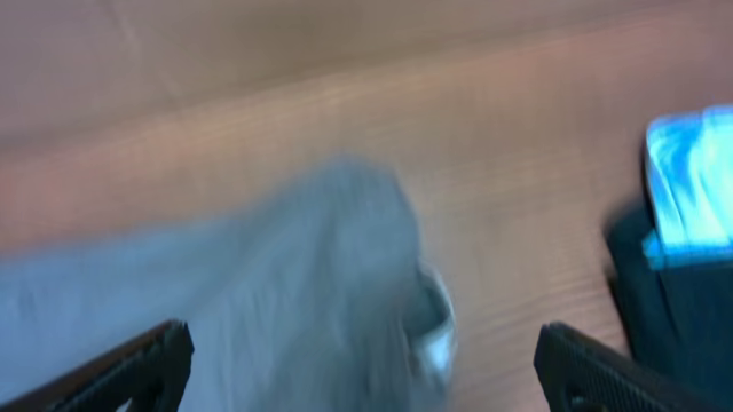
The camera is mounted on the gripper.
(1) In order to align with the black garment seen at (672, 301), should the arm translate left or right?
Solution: Right.
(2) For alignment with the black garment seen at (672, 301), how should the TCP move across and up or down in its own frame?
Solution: Right: 22 cm, down: 10 cm.
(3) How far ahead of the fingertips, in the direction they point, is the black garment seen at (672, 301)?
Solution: ~14 cm.
